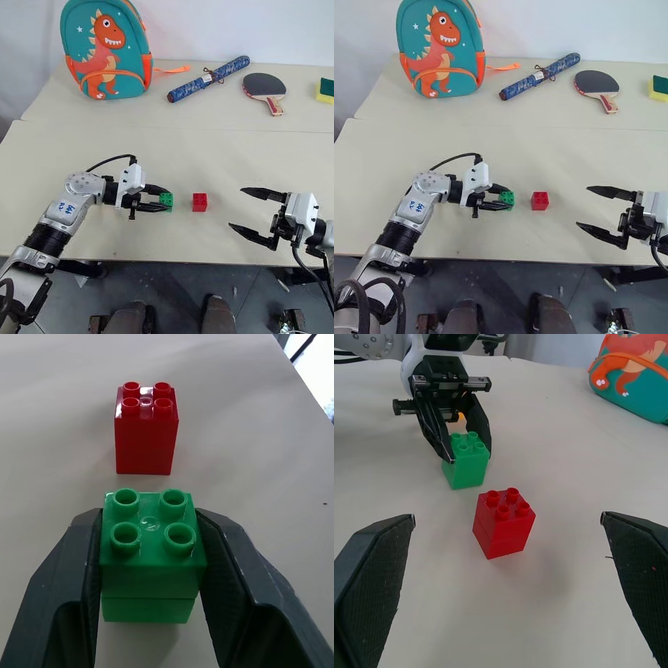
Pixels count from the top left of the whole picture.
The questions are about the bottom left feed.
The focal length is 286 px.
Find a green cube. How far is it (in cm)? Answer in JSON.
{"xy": [147, 542], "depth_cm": 8.1}
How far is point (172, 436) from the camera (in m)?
0.15
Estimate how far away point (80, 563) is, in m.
0.07
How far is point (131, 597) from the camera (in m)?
0.09
